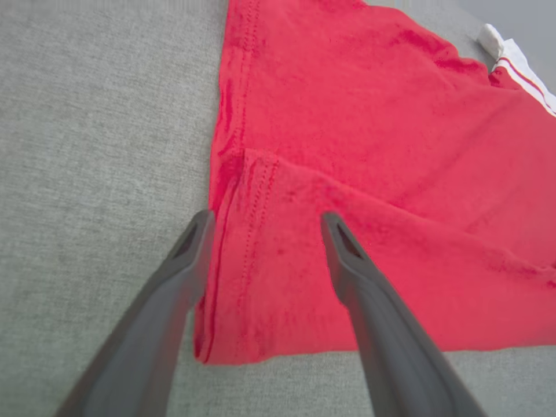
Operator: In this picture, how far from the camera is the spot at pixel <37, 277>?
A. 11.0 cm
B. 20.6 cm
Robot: A.
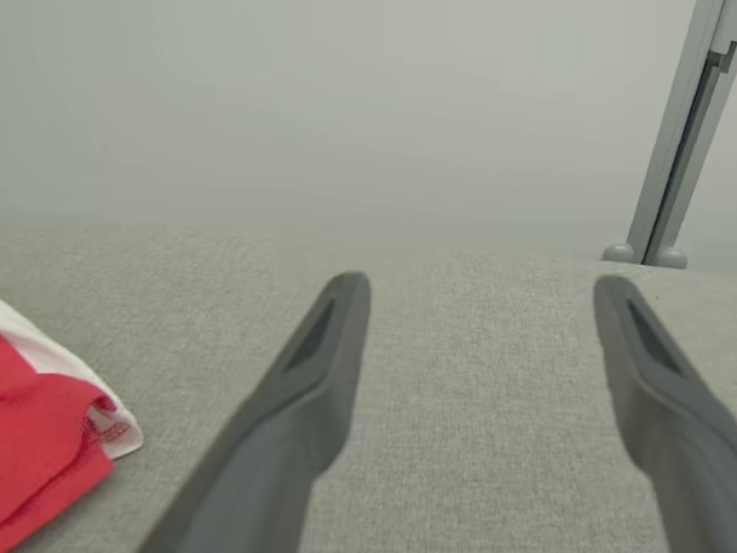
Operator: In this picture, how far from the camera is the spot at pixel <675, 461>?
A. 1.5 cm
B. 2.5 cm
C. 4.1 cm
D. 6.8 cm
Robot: D.
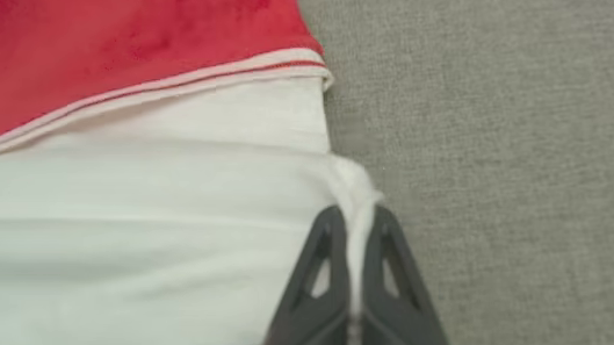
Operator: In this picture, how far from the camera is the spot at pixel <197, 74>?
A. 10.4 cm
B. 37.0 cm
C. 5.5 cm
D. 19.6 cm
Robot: D.
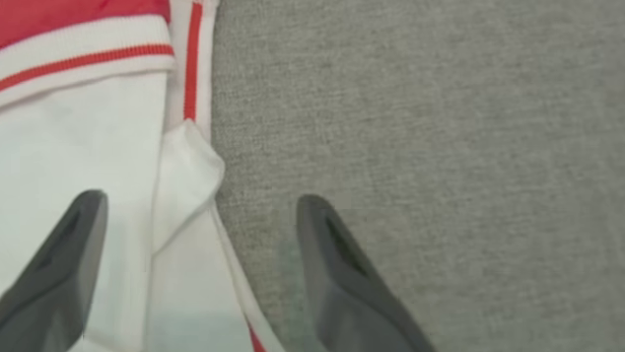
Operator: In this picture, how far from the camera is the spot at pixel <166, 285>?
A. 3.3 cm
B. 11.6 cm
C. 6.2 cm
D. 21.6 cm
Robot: B.
